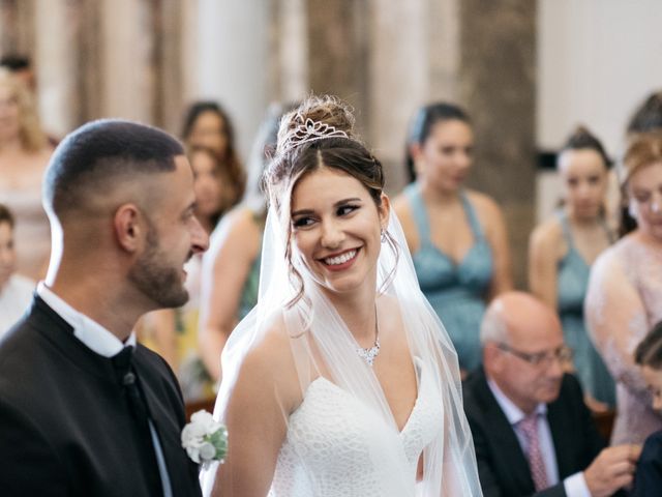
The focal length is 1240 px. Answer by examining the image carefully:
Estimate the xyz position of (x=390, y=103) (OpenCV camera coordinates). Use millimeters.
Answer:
(395, -966, 8250)

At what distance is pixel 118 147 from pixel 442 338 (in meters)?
1.48

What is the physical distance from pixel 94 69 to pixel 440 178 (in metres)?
9.13

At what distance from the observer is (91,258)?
96.9 inches

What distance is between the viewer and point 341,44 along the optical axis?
9125 millimetres

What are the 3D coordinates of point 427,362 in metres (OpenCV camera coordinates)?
(0.28, 0.33, 3.57)

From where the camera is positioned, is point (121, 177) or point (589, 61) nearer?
point (121, 177)

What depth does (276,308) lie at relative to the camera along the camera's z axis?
3.40m

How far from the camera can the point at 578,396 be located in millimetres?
4551

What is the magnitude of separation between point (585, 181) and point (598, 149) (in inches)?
8.8

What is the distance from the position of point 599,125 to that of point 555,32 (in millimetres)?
678

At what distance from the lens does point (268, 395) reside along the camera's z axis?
313cm

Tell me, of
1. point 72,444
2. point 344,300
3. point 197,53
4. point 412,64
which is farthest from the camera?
point 197,53

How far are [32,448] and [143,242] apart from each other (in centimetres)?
47

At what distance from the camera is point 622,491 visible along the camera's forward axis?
4.23m

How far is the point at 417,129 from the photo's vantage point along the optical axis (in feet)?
19.5

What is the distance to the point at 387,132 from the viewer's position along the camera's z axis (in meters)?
8.39

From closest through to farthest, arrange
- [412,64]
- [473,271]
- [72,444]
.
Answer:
[72,444] → [473,271] → [412,64]

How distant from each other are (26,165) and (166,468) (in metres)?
4.30

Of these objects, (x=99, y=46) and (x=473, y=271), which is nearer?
(x=473, y=271)

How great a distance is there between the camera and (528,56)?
792 centimetres

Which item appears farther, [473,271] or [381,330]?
[473,271]

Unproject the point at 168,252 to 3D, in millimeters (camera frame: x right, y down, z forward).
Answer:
(-332, 7, 2529)
